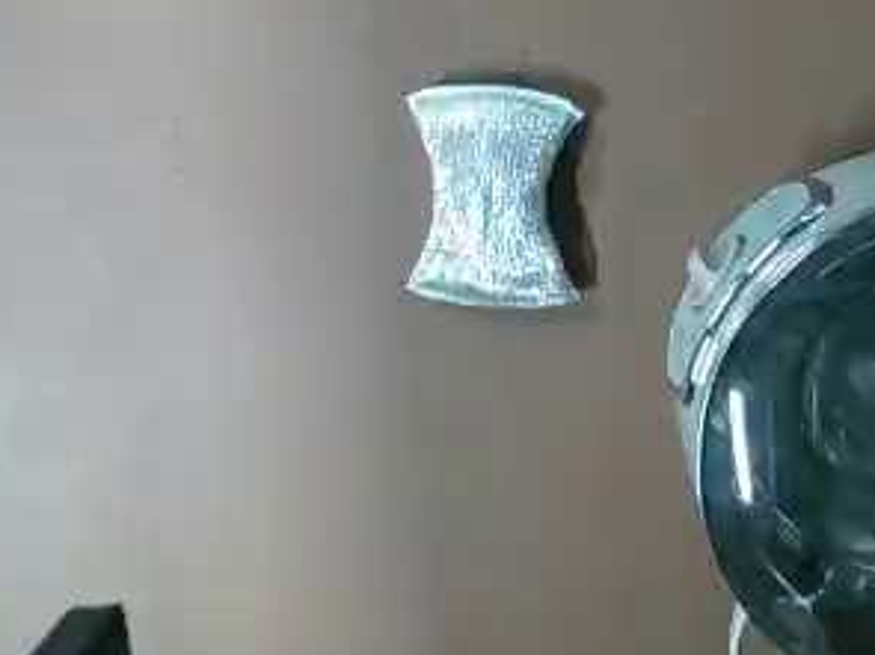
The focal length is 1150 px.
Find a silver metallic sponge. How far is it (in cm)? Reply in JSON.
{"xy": [490, 134], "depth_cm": 60.6}
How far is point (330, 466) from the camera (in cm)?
65.6
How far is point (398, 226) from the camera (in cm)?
63.2
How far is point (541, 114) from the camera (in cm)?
60.3
